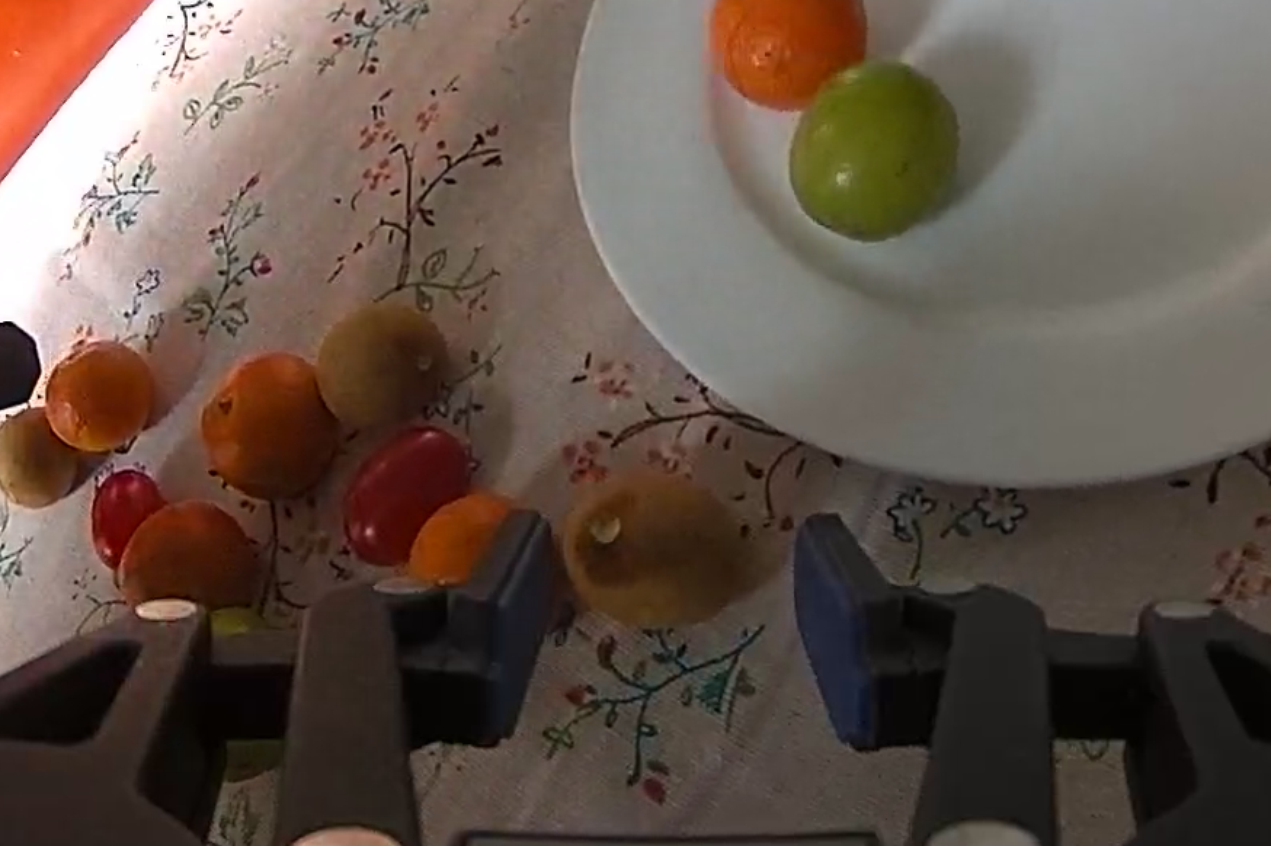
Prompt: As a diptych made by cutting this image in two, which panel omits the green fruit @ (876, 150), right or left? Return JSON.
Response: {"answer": "left"}

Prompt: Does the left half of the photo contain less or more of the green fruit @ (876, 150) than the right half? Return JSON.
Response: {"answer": "less"}

